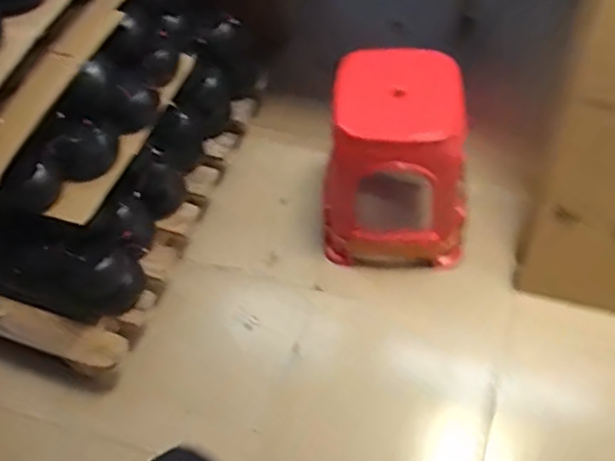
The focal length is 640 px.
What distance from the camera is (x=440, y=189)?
4.616ft

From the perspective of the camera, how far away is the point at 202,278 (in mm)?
1599

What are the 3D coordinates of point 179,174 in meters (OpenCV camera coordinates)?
(-0.310, -0.135, 1.560)

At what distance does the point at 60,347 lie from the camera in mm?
1459

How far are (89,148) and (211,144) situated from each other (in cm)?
42.1

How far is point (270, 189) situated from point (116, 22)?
663mm

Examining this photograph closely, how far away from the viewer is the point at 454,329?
1540 millimetres

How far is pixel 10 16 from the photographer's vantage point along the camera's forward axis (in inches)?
47.03

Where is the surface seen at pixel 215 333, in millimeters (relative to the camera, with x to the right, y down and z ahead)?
(-221, 250, 1546)

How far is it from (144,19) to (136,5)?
0.033 meters

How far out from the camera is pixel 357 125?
1351 millimetres

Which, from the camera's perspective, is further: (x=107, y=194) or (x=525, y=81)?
(x=525, y=81)

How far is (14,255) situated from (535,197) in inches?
44.94

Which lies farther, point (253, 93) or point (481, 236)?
point (253, 93)

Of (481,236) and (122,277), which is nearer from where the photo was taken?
(122,277)

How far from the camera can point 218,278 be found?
5.244ft

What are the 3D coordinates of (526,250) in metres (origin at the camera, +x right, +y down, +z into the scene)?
(0.513, 0.047, 1.467)

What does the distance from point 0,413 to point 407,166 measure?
110.5 cm

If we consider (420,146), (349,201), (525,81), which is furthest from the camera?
(525,81)

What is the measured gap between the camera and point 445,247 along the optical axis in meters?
1.537

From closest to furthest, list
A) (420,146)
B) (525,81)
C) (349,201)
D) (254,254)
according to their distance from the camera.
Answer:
(420,146), (349,201), (254,254), (525,81)

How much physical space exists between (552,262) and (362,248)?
45.1cm

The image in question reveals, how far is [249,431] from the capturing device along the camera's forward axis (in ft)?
4.701
